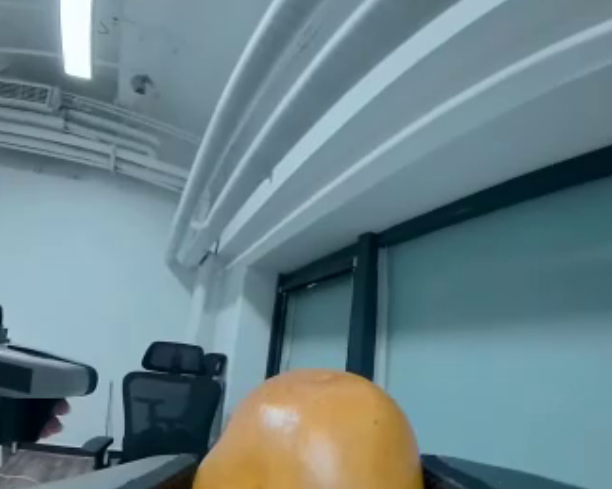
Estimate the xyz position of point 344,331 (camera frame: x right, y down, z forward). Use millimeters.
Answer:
(209, 457, 1459)

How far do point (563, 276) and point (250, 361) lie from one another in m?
1.836

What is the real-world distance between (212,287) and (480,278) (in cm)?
225.9

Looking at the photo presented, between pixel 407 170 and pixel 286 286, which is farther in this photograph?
pixel 286 286

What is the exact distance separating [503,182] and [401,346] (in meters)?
0.747

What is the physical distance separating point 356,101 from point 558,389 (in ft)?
3.836

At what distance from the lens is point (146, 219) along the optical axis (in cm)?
290.8

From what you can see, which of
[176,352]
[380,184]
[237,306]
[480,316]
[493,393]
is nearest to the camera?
[493,393]

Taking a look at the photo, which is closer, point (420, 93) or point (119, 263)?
point (420, 93)

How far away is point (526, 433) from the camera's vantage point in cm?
57.9

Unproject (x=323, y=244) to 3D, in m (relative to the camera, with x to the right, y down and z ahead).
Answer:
(0.099, -0.003, 1.604)

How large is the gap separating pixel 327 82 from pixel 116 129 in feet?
8.201

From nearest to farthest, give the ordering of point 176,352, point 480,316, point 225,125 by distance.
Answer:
point 480,316 → point 225,125 → point 176,352

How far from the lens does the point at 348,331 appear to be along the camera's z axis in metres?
1.434

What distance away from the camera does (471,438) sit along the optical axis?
0.704 m

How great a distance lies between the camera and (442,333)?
967mm

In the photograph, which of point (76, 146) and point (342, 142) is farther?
point (76, 146)

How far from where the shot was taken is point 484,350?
2.639 ft

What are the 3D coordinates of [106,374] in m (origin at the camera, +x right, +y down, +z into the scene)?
(-1.915, 1.133, 2.184)

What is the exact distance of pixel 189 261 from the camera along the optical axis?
8.835 feet

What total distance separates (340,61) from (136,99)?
255.4cm

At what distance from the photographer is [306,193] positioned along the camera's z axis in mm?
1547

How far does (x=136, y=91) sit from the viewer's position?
6.724 feet
